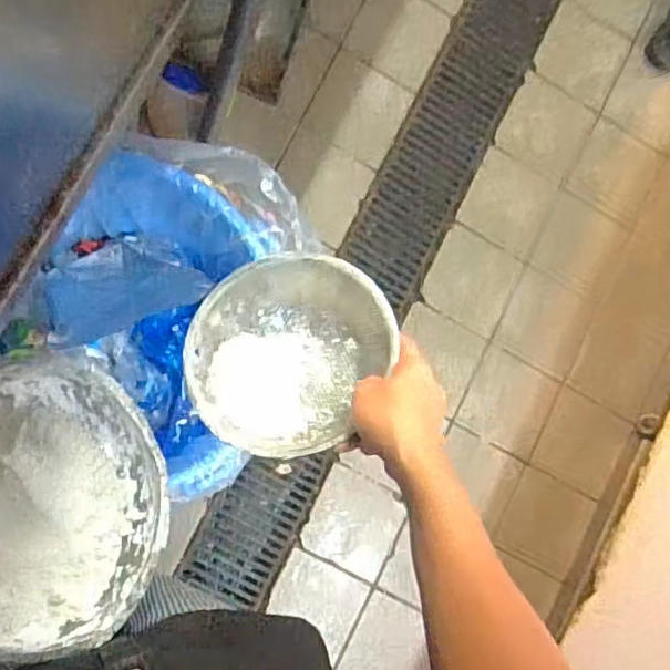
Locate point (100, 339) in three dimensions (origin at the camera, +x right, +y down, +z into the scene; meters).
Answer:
(-0.365, 0.007, 1.008)

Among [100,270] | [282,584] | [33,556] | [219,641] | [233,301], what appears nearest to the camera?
[219,641]

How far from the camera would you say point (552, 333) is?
1721 mm

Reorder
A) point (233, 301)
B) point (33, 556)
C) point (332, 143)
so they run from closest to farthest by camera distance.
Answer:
point (33, 556) → point (233, 301) → point (332, 143)

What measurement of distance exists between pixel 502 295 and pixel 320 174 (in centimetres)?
50.7

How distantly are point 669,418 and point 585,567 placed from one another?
0.391 meters

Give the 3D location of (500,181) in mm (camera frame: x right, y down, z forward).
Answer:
(369, -344, 1778)

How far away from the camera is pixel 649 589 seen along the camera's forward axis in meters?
1.453

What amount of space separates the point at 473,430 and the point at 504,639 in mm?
1226

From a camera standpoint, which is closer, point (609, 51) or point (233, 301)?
point (233, 301)

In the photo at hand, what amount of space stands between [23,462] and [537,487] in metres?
1.310

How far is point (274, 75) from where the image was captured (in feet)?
3.671

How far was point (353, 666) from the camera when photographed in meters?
1.389

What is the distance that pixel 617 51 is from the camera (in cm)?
190.5

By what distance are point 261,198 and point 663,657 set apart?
3.940 feet

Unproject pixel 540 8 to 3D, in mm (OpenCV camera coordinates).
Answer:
(474, -772, 1932)

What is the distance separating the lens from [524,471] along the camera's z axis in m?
1.643

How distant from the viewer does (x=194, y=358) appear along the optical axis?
0.637m

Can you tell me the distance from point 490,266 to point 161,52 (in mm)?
1107

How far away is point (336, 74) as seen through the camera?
1.566 metres

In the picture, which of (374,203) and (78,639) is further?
(374,203)

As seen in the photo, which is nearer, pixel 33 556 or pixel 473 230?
pixel 33 556

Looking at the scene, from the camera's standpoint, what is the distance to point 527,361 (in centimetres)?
169.0
